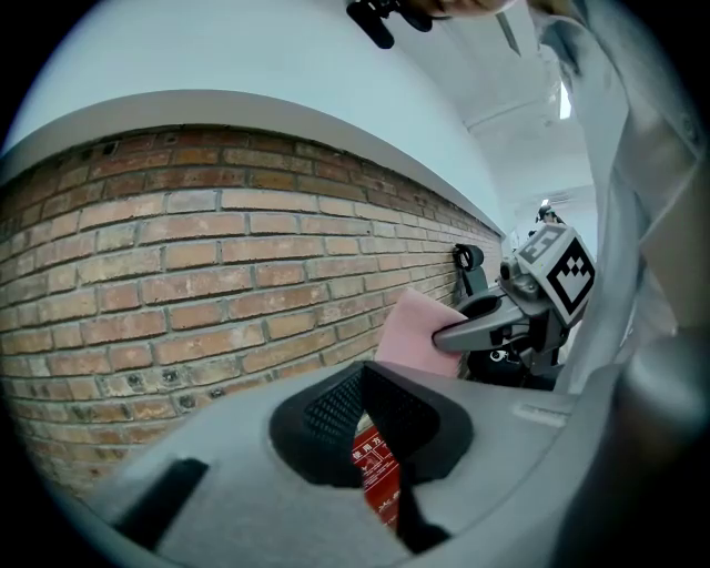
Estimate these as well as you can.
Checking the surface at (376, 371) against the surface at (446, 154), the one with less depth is the surface at (376, 371).
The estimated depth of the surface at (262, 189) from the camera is 0.333 m.
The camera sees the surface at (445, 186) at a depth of 0.698 m.
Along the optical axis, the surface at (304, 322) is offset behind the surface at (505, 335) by 0.254 m.
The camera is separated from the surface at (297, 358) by 0.372 m.
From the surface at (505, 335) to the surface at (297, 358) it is 0.400 m.
